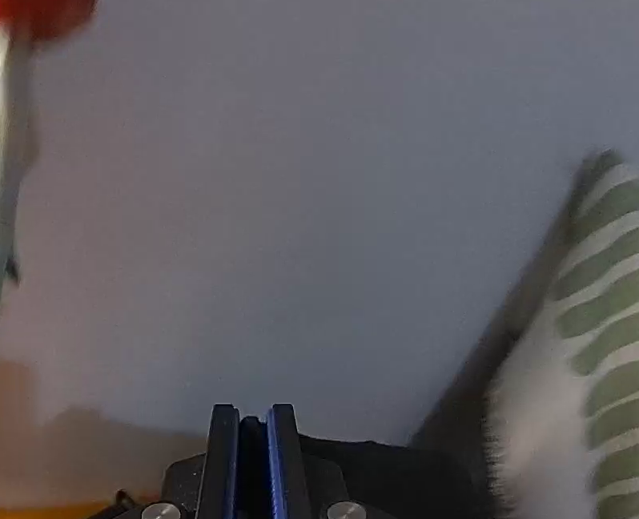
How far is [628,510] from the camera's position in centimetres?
39.3

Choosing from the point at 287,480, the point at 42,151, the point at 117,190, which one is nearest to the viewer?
the point at 287,480

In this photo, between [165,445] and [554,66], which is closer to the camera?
[165,445]

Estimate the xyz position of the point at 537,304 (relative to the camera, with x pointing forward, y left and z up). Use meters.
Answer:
(0.503, -0.240, -0.045)

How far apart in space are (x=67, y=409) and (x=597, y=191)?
52.6 cm

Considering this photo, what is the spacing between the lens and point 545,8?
0.330 metres

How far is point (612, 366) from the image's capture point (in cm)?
43.9

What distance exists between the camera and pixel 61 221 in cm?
21.5

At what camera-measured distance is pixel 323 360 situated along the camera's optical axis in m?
0.392

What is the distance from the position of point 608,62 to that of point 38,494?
0.636 meters

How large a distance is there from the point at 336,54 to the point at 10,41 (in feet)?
0.662

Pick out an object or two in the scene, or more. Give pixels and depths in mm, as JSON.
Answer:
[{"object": "pale wall", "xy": [342, 78], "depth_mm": 268}]

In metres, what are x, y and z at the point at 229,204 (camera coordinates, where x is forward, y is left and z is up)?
(0.269, 0.049, 0.031)

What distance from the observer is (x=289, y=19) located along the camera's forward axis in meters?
0.231

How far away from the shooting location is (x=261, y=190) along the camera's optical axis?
0.276 m

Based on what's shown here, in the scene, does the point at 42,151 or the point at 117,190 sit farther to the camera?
the point at 117,190

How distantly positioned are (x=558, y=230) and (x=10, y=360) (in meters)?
0.525

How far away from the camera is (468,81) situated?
325 mm
